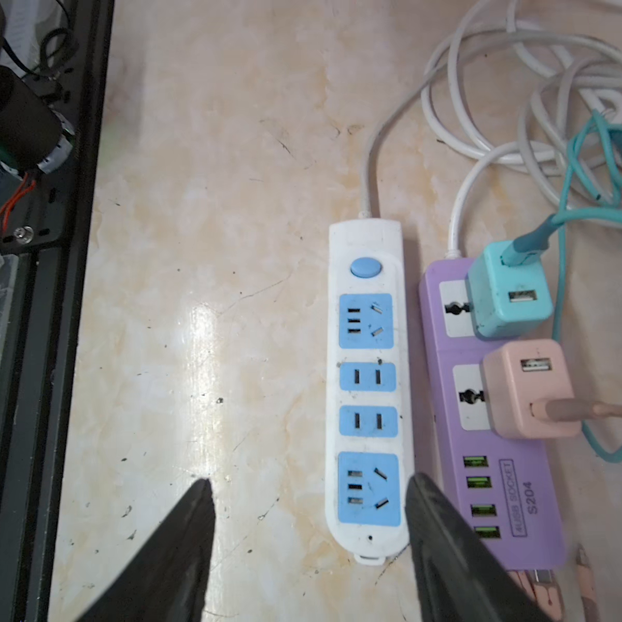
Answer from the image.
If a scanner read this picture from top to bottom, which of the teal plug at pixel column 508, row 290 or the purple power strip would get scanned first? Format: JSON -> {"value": "the teal plug"}
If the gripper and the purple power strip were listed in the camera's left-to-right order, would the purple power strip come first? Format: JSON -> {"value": "no"}
